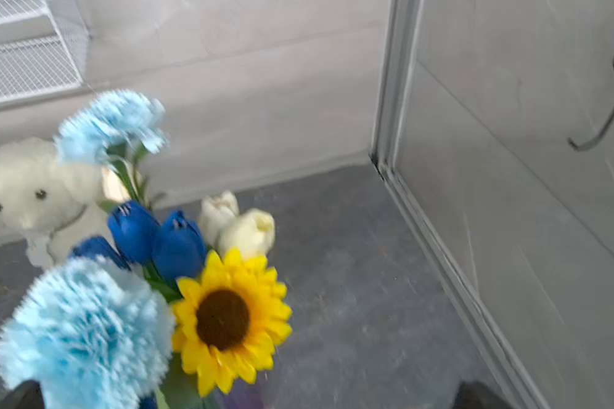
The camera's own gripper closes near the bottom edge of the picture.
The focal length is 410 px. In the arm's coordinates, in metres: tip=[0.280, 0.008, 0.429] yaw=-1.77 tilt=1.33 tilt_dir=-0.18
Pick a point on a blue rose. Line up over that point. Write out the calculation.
Blue rose: at (133, 225)
Going straight down, the gripper lands: below the picture
Gap right in the picture ≈ -0.091 m
Gap up in the picture ≈ 0.140 m
Picture right, in the arm's axes = (cos(yaw), sin(yaw)) = (cos(-1.77), sin(-1.77)) = (-0.198, -0.980)
Picture up, in the arm's axes = (-sin(yaw), cos(yaw)) = (0.980, -0.198)
Move = gap right × picture right + gap up × picture up = -0.091 × (-0.198, -0.980) + 0.140 × (0.980, -0.198) = (0.155, 0.061) m
New position = tip + move = (0.280, 0.008) + (0.155, 0.061) = (0.435, 0.069) m
Length of the move = √(0.155² + 0.061²) = 0.167 m
Lined up already (within 0.02 m)? 0.167 ≥ 0.02, so no
